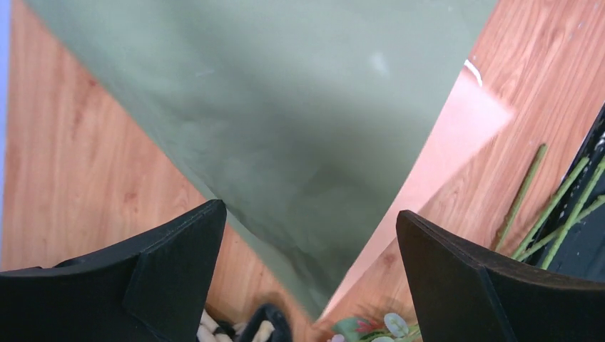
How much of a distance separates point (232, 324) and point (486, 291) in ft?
1.320

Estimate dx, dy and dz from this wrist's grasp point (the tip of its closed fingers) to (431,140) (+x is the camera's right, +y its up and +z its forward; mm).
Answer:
(124, 53, 156)

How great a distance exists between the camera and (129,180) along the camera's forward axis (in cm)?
41.7

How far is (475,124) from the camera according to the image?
11.49 inches

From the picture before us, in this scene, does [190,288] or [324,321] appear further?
[324,321]

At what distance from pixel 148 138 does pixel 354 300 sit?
327mm

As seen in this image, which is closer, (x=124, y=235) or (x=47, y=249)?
(x=124, y=235)

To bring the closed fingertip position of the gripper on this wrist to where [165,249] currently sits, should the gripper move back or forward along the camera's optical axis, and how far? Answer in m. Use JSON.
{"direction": "back", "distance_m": 0.053}

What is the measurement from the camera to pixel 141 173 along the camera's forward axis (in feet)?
1.343

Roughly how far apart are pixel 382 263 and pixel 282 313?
13.5cm

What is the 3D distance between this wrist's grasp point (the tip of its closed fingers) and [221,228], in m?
0.046

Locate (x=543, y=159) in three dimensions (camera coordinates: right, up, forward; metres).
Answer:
(0.218, 0.014, 0.282)

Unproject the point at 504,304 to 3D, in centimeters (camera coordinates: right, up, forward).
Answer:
(4.4, -2.9, 6.8)

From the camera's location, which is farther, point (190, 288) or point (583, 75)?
point (583, 75)

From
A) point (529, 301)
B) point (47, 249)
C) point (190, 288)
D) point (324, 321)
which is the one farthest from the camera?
point (47, 249)

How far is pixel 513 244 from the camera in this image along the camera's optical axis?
30.0 centimetres

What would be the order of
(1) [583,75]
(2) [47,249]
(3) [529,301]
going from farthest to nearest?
(2) [47,249], (1) [583,75], (3) [529,301]

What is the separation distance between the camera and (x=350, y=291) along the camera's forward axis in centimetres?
35.7

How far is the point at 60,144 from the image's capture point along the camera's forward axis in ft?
1.444

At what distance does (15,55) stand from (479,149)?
0.616 metres

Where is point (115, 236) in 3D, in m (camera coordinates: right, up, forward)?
(-0.278, -0.091, 0.442)

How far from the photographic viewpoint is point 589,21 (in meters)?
0.256

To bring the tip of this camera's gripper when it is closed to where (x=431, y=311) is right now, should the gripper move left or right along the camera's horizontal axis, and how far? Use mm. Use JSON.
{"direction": "right", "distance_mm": 44}

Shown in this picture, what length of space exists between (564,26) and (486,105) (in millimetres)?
85

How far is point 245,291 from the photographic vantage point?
39.6 cm

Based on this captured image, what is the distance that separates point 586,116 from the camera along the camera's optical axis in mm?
267

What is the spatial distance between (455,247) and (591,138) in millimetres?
274
